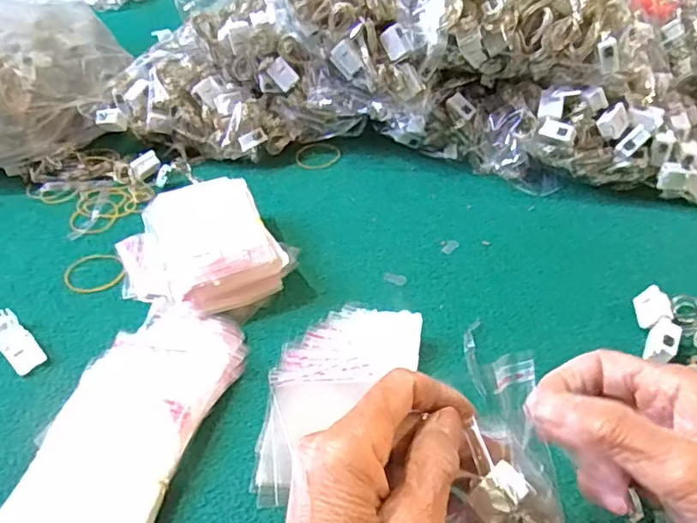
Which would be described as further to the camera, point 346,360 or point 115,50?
point 115,50

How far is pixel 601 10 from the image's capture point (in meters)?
0.46

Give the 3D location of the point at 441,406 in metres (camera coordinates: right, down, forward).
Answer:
(0.041, 0.064, 0.254)

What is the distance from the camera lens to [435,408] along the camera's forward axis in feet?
0.83

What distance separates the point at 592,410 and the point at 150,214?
0.35 metres

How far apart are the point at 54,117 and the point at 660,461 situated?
1.844 feet

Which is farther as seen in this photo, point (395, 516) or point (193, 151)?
point (193, 151)

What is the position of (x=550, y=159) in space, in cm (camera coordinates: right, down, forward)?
(17.1, -8.7, 49.3)

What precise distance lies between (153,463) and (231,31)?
1.253 ft

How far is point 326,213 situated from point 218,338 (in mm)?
159

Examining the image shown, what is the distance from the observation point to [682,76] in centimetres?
53.3

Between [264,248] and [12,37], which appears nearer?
[264,248]

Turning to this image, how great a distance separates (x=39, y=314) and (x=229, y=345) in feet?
0.49

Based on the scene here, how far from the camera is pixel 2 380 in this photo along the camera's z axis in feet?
1.25

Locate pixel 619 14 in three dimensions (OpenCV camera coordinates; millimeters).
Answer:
(216, -197, 463)

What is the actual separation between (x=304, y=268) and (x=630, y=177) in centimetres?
28.4

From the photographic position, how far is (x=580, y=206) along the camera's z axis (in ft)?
1.65

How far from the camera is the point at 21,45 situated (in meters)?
0.54

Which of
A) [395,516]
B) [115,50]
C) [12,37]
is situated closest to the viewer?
[395,516]

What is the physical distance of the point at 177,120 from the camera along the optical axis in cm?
54.2

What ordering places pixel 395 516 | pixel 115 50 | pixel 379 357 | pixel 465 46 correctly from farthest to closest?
1. pixel 115 50
2. pixel 465 46
3. pixel 379 357
4. pixel 395 516

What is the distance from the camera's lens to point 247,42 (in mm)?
535

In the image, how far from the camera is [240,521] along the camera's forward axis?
31.4 cm
